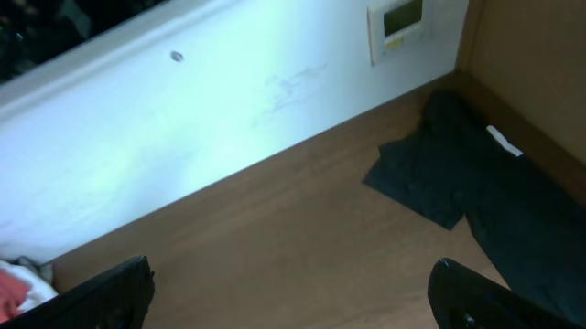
Question: As seen in the photo, which lies farther from the camera: the point at (531, 144) or the point at (554, 291)?
Answer: The point at (531, 144).

Question: As seen in the photo, which lies farther from the camera: the point at (232, 111) or the point at (385, 112)?
Answer: The point at (385, 112).

Question: the depth at the point at (347, 76) (m)?
Answer: About 0.642 metres.

Question: Does the point at (322, 69) fall at a range of less than 0.2 metres from the camera? True or false?
Answer: False.

Question: Does the gap between the lens and the point at (397, 146) exceed 0.41 metres? True or false?
Answer: True.

